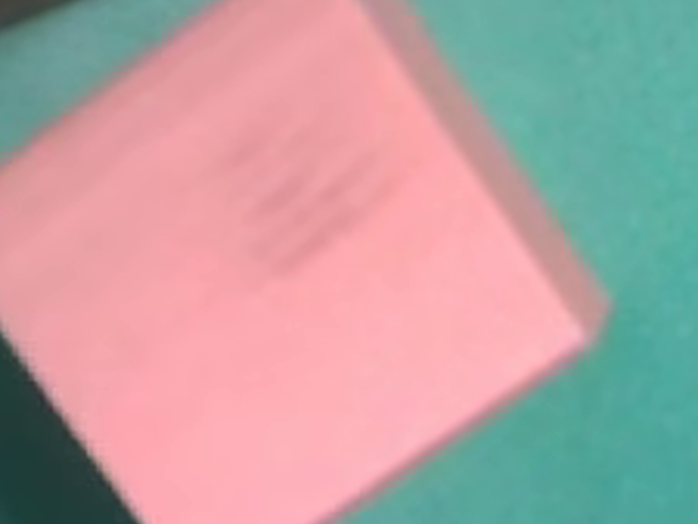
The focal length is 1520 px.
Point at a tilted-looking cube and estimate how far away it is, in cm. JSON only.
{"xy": [262, 252], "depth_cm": 9.4}
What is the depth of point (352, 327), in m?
0.094
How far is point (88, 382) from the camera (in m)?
0.096
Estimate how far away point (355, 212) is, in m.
0.093
